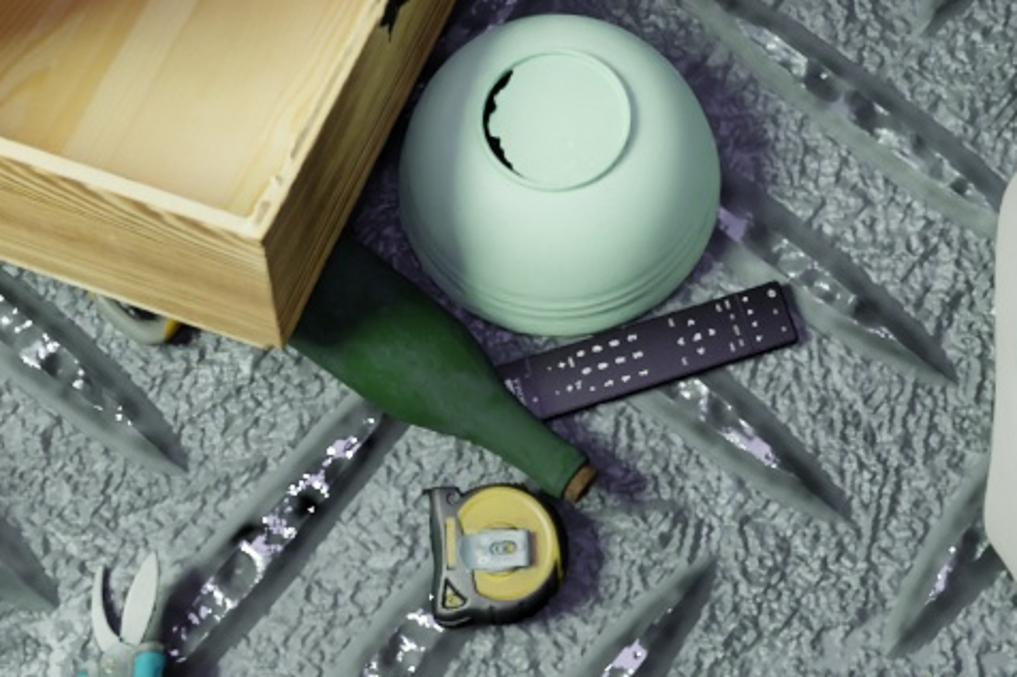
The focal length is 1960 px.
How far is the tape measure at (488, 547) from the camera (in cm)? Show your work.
Edges: (496, 484), (496, 625)
True span across the view ≈ 6.0 cm
Span in pixels = 625 - 484 = 141 px
Distance = focal length · true span / span in pixels = 1960 · 6.0 / 141 = 83.4 cm
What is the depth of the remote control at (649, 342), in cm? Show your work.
Edges: (514, 394), (796, 310)
True span across the view ≈ 13.2 cm
Span in pixels = √((796 - 514)² + (394 - 310)²) = 294 px
Distance = focal length · true span / span in pixels = 1960 · 13.2 / 294 = 88.0 cm
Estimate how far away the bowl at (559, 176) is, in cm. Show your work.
Edges: (396, 172), (721, 172)
True span across the view ≈ 14.4 cm
Span in pixels = 721 - 396 = 325 px
Distance = focal length · true span / span in pixels = 1960 · 14.4 / 325 = 86.8 cm
